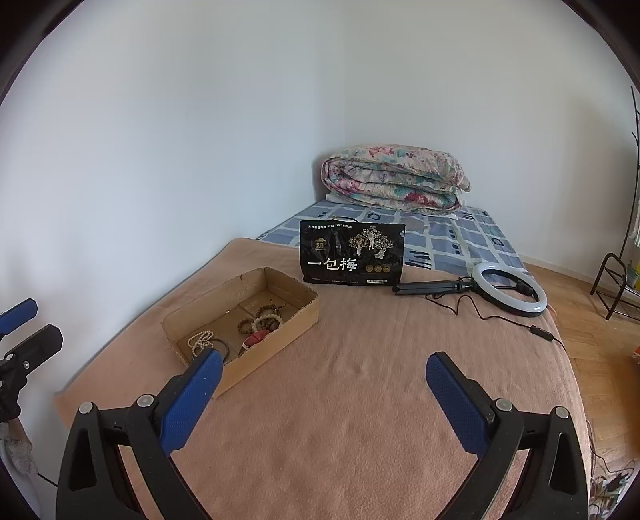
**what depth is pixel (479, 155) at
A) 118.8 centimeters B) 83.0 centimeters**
A)

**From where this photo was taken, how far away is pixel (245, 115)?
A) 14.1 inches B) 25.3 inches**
B)

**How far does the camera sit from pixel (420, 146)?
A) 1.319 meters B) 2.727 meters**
A)

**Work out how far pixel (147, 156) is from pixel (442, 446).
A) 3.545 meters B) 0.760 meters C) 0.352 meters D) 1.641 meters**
B)

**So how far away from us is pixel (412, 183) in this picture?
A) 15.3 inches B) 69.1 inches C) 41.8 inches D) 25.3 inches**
C)

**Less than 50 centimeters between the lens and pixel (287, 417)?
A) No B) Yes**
B)

